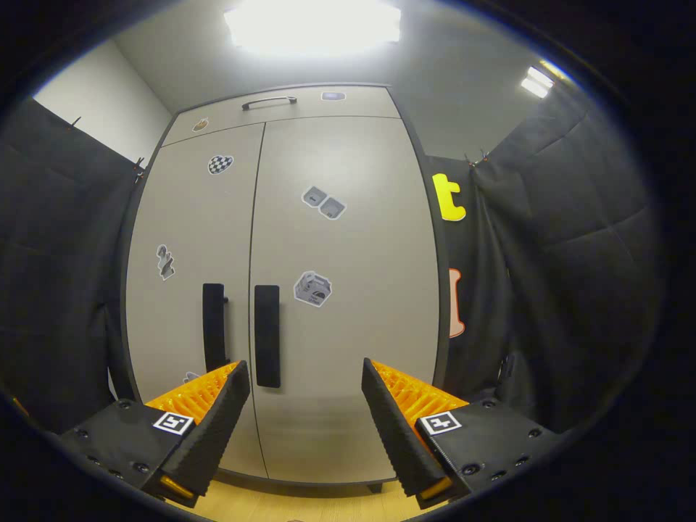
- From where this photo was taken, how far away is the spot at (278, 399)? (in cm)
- 24.9 centimeters.
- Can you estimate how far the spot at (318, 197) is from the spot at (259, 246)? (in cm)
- 10.8 centimeters.
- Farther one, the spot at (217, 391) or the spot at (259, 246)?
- The spot at (259, 246).
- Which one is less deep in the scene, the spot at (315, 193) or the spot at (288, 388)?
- The spot at (288, 388).
